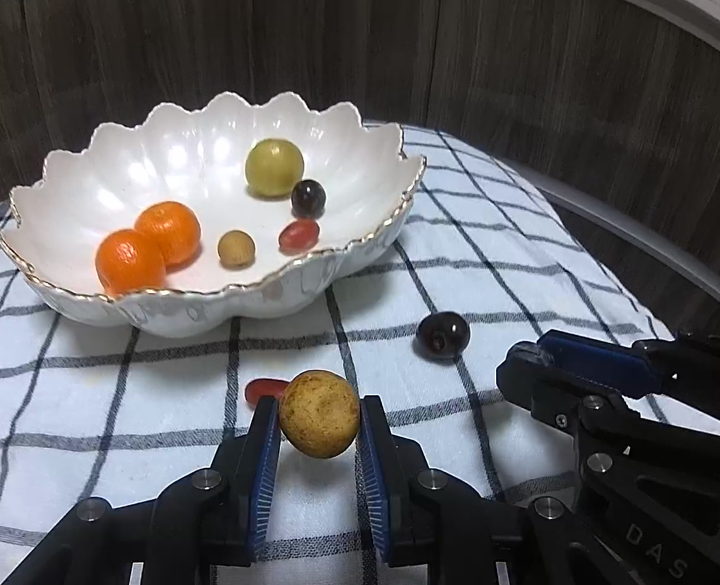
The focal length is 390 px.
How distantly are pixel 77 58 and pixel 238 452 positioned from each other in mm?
597

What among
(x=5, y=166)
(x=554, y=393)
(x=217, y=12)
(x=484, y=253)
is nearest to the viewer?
(x=554, y=393)

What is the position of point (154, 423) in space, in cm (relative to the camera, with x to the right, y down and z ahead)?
(-9.6, 6.2, 15.6)

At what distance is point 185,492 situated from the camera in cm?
6.9

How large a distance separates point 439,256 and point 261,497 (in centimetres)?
21.5

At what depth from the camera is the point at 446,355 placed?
19.3 centimetres

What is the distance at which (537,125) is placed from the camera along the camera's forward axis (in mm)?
487

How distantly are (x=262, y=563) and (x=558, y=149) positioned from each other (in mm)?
586

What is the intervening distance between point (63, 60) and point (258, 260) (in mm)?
475

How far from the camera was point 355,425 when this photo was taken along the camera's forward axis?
110 mm

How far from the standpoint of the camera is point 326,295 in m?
0.23

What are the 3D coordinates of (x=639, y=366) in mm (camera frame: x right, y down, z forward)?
(105, 26, 115)

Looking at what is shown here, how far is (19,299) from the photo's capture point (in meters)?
0.20

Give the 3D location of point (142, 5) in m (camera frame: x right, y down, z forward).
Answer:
(-0.319, -0.456, 0.408)

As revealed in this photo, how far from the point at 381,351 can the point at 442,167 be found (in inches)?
9.60

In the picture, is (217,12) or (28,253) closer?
(28,253)

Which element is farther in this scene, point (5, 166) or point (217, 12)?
point (217, 12)

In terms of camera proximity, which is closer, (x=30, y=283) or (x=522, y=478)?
(x=30, y=283)

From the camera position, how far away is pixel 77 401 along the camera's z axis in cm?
15.4

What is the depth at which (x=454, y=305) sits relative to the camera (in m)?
0.23

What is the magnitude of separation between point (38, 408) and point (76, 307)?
2.76 inches

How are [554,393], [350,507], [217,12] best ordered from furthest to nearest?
[217,12] > [350,507] > [554,393]

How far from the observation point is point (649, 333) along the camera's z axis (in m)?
0.22
